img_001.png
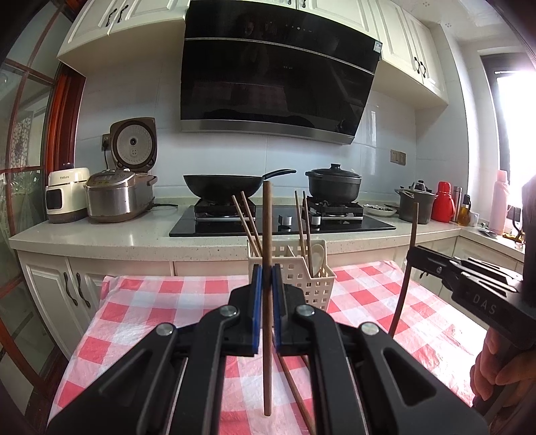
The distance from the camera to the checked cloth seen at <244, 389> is 212 mm.
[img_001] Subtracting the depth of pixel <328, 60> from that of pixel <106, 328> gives -442 mm.
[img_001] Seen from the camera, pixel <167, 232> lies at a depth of 566 mm.
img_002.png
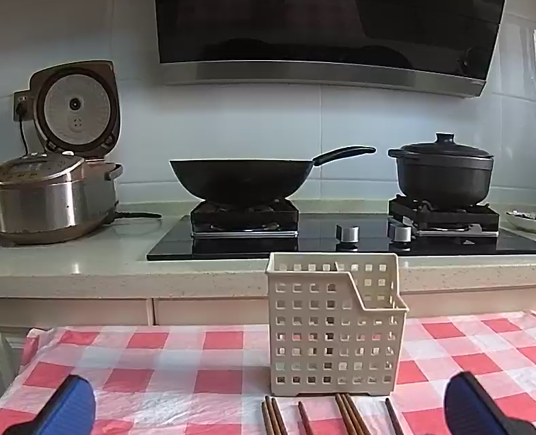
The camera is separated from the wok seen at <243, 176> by 807 mm.
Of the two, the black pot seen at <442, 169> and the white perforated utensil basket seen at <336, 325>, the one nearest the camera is the white perforated utensil basket.
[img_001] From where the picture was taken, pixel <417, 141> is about 1253 mm away.
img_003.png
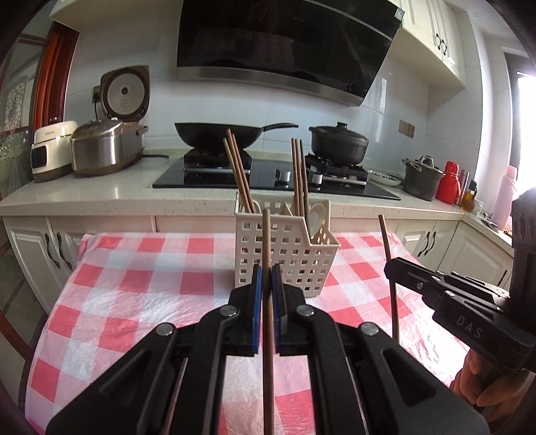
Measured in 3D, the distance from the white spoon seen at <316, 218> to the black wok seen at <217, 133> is 401 mm.
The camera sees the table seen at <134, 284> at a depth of 290 mm.
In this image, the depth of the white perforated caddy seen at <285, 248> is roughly 273 mm.
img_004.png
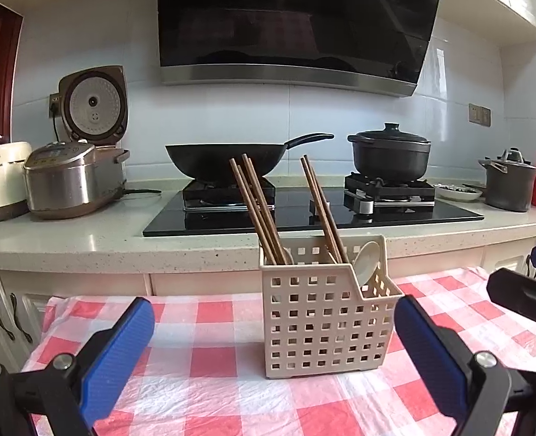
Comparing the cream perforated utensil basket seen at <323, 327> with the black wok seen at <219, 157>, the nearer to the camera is the cream perforated utensil basket.
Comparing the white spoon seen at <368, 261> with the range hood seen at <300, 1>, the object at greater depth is the range hood.
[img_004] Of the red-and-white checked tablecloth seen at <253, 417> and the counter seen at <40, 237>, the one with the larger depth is the counter.
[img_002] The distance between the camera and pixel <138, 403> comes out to 426 mm.
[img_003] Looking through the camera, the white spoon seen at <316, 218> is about 341 mm away.
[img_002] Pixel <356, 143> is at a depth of 1212 mm.
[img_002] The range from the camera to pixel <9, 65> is 1112 mm.
